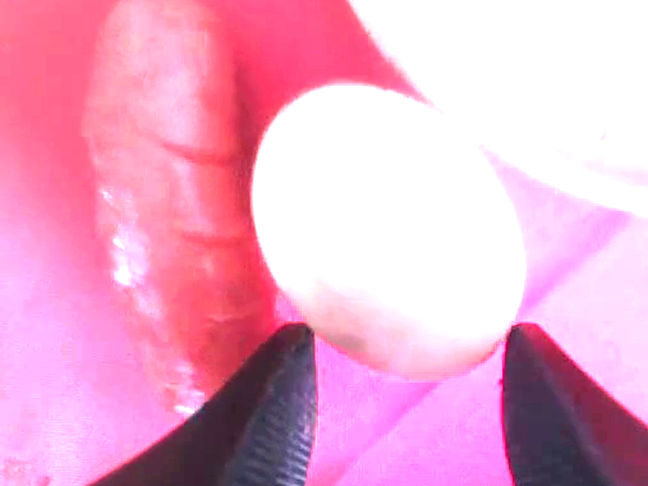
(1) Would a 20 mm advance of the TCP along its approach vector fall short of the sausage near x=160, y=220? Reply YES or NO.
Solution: NO
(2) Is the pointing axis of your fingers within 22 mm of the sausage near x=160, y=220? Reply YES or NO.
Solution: NO
